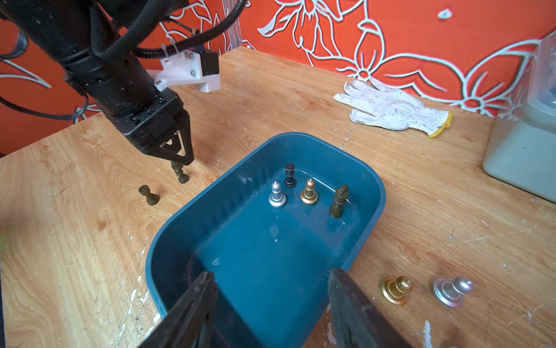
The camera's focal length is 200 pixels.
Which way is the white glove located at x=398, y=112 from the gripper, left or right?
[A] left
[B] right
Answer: B
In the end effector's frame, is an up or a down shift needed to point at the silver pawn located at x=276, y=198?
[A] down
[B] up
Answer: A
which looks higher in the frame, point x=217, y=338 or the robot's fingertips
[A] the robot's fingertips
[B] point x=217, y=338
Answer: A
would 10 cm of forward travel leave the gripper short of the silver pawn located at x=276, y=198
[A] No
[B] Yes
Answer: B
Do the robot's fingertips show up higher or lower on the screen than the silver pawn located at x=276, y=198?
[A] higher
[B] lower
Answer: B
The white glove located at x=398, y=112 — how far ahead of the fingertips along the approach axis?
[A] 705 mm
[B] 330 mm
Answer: B
